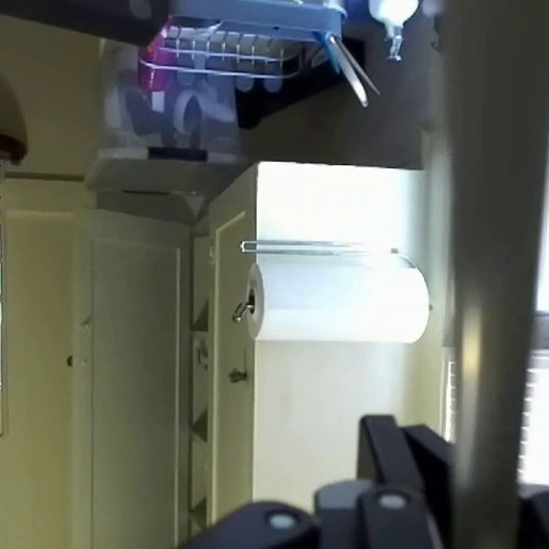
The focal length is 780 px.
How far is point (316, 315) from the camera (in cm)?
127.4
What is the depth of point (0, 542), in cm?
209.7
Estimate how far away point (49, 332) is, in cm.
207.6
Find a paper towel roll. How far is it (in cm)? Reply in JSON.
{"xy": [339, 302], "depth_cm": 128.5}
